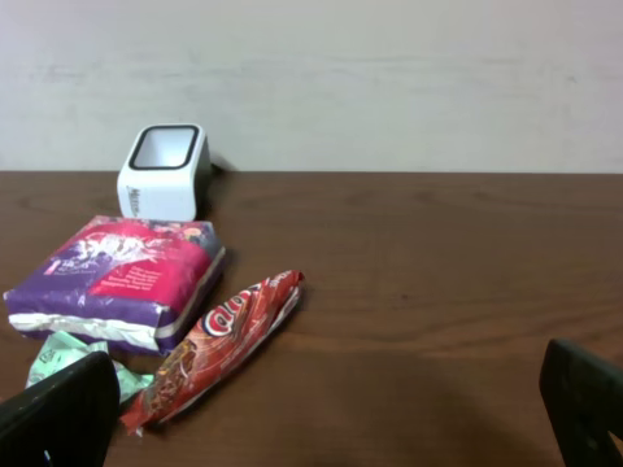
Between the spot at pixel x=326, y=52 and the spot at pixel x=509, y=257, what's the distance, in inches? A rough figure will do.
13 inches
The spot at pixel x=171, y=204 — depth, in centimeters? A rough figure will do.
47 centimeters
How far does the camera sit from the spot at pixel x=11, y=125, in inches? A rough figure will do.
25 inches
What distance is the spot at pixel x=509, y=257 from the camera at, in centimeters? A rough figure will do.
41 centimeters
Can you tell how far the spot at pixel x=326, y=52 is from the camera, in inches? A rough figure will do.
21 inches
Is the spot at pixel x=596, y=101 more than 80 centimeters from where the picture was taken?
nope
